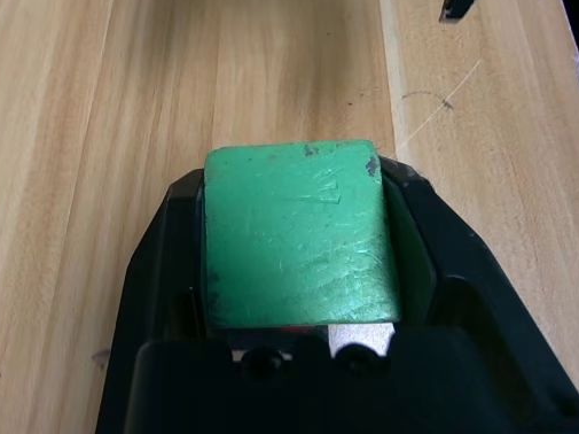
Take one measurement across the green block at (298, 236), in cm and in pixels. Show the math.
Real size ≈ 4.5 cm
Opposite edges: (295, 144), (302, 324)
Size in the image = √((302 - 295)² + (324 - 144)²) = 180 px
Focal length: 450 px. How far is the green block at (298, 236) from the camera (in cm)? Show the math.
Distance from the camera = focal length · real size / size in the image = 450 · 4.5 / 180 = 11.2 cm
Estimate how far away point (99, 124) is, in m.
0.204
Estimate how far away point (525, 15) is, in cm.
22.1
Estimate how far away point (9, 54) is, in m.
0.218
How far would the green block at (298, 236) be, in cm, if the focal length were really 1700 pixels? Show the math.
Distance from the camera = focal length · real size / size in the image = 1700 · 4.5 / 180 = 42.5 cm
